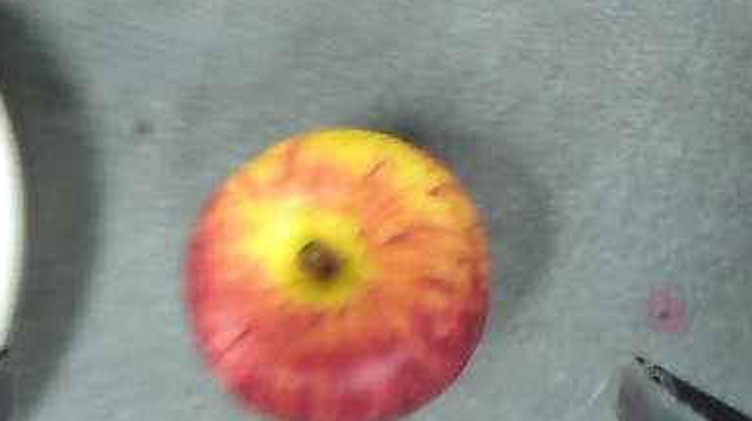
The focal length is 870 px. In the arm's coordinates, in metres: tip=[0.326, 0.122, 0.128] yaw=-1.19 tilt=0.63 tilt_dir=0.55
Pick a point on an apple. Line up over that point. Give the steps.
Apple: pixel (335, 255)
Where the gripper would land: (362, 388)
Error right in the picture ~ -0.006 m
Error up in the picture ~ 0.028 m
Picture right, in the arm's axes = (cos(yaw), sin(yaw)) = (cos(-1.19), sin(-1.19)) = (0.372, -0.928)
Picture up, in the arm's axes = (-sin(yaw), cos(yaw)) = (0.928, 0.372)
Move = error right * picture right + error up * picture up = -0.006 * (0.372, -0.928) + 0.028 * (0.928, 0.372) = (0.024, 0.016) m
Target = tip + move = (0.326, 0.122) + (0.024, 0.016) = (0.350, 0.138) m
Distance to move = sqrt(0.024**2 + 0.016**2) = 0.029 m
Lined up before moving (within 0.02 m)? 0.029 >= 0.02, so no
